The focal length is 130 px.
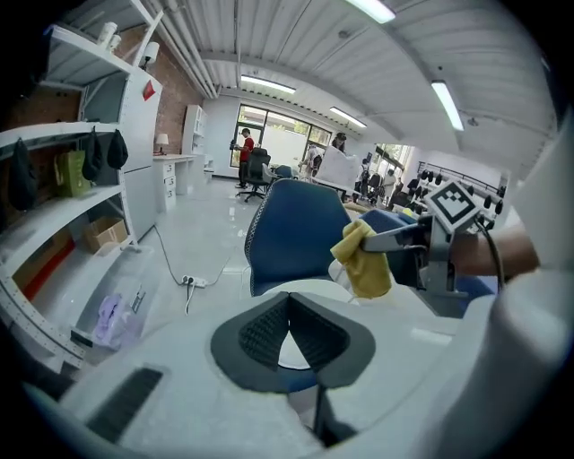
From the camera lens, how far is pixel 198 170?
2714 millimetres

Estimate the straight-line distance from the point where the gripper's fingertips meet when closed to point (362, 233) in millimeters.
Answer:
183

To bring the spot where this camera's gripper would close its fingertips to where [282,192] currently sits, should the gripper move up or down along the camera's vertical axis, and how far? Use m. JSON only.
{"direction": "up", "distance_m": 0.164}

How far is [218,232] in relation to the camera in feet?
4.915

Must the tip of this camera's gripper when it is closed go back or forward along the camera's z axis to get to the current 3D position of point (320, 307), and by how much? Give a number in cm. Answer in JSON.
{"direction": "back", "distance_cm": 3.1}

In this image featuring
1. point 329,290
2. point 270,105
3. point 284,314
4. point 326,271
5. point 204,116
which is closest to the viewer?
point 284,314

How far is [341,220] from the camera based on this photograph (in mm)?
535

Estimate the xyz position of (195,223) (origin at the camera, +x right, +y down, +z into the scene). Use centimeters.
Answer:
(-118.0, -4.0, 154.3)

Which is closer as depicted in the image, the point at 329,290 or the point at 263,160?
the point at 329,290

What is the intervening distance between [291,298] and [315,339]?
1.36 inches

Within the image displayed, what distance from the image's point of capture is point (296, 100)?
3483 mm

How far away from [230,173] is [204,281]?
4442mm

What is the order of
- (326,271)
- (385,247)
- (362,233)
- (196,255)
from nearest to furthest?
(385,247) → (362,233) → (326,271) → (196,255)

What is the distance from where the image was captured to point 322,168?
2.027 m

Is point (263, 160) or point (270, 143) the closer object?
point (263, 160)

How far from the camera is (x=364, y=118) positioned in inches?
122.12

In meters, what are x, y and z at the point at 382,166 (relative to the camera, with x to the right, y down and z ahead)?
(4.538, -2.889, 5.355)

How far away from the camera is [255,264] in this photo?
43.3cm

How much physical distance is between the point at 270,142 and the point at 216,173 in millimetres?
2215

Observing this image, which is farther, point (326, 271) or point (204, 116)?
point (204, 116)

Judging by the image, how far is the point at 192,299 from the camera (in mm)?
727

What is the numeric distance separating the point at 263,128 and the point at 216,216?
415.8 cm

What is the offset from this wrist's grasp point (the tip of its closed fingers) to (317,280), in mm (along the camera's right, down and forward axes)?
(129, 185, 462)

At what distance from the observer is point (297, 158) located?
15.987ft

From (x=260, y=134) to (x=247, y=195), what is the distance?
9.671 feet

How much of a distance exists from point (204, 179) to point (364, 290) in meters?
4.003

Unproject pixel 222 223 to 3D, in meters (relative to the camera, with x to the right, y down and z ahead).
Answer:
(-0.852, -0.042, 1.696)
